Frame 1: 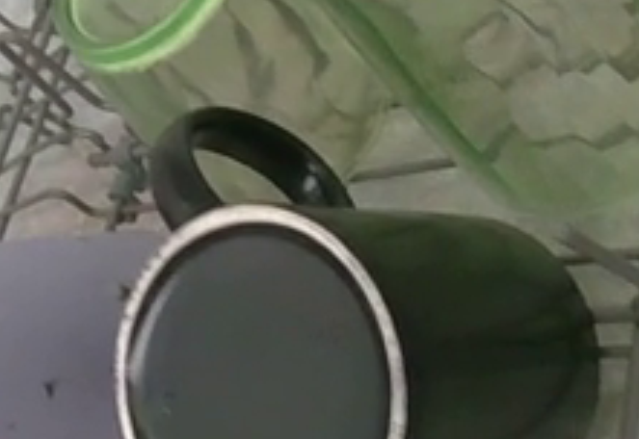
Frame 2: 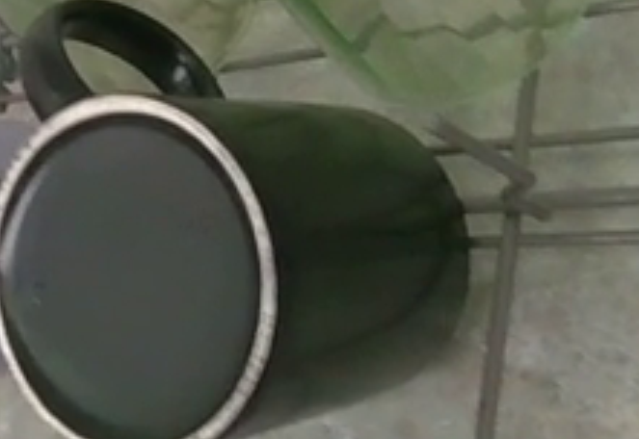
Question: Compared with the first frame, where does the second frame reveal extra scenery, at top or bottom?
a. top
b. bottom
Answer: b. bottom

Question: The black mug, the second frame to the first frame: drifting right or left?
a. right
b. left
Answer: a. right

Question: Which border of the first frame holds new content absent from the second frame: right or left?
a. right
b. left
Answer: b. left

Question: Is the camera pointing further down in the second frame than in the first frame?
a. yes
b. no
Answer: a. yes

